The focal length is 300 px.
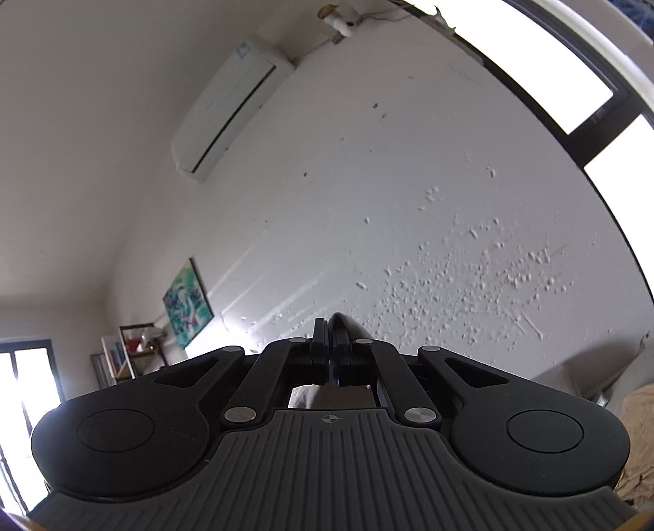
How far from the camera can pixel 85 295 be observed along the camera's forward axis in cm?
239.7

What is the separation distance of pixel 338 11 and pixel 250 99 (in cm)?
61.0

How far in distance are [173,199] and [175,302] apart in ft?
2.23

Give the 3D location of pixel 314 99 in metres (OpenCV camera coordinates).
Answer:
(-0.088, -0.703, 1.215)

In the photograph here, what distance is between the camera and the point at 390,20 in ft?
3.36

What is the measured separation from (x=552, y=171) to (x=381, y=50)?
2.724 feet

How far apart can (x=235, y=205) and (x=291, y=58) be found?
80.5 centimetres

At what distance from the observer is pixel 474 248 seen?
88.6cm

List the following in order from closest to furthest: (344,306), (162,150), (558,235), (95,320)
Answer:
(558,235)
(344,306)
(162,150)
(95,320)

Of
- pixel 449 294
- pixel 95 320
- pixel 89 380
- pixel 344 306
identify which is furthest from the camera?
pixel 95 320

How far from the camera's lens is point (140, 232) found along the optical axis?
209.4 centimetres

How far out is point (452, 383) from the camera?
68 mm

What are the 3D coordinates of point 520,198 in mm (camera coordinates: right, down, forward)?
(572, -188, 803)

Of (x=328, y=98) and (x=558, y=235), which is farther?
(x=328, y=98)

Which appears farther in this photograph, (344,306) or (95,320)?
(95,320)

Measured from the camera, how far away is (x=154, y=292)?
6.309ft

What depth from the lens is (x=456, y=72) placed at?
893 millimetres

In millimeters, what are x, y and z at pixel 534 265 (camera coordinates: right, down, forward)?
(603, 20, 781)

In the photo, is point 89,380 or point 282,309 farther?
point 89,380

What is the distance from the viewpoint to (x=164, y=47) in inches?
44.47

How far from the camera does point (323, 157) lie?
3.893 ft

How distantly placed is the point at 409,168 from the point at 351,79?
0.49 meters

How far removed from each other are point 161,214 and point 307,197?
4.288 feet
